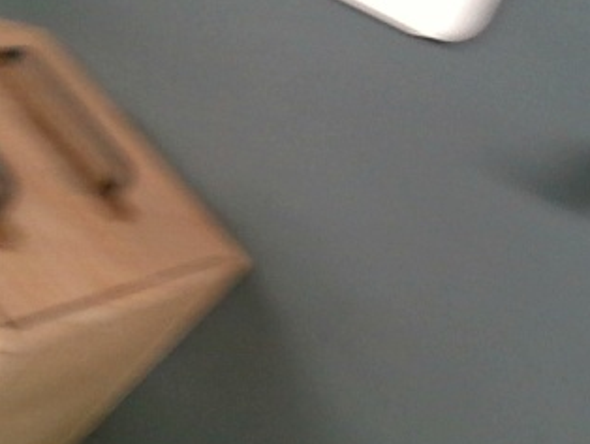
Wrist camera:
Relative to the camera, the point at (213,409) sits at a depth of 0.754 m.
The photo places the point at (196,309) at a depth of 0.708 m.
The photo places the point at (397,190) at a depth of 0.657 m.
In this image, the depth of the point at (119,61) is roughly 0.745 m.
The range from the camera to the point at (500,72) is 0.612 m.
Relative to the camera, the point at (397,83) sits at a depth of 0.646 m.
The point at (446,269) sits 0.649 m from the camera.
